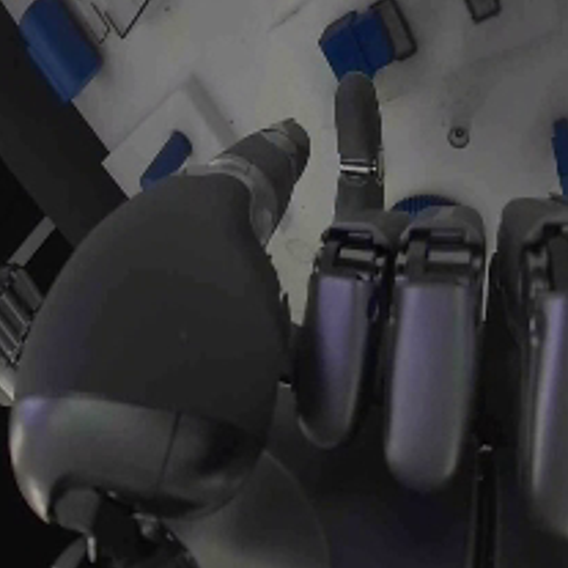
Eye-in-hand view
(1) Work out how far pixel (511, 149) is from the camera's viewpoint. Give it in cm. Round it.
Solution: roughly 15 centimeters
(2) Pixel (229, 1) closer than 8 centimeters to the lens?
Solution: no
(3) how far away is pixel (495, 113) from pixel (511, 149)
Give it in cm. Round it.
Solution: roughly 2 centimeters
